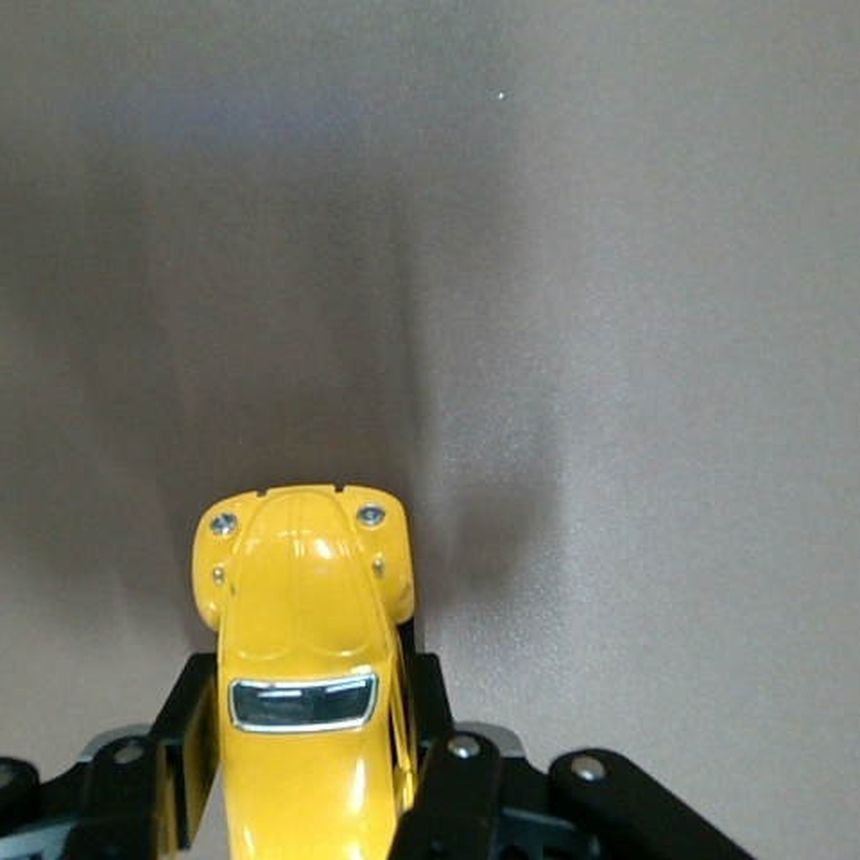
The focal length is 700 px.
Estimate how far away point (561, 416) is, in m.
0.152
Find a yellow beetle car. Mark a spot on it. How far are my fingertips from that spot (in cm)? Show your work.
Where the fingertips would meet: pixel (315, 685), depth ≈ 16.4 cm
Yellow beetle car: pixel (303, 568), depth ≈ 13.0 cm
Ahead = object depth − fingertip depth = 13.0 − 16.4 = -3.4 cm
Right of the fingertips ≈ 0.0 cm
Down from the fingertips ≈ -3.4 cm
Straight-line distance = √(ahead² + right² + down²) = √((-3.4)² + 0.0² + (-3.4)²) = 4.8 cm
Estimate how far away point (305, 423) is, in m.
0.154
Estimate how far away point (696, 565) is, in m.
0.156
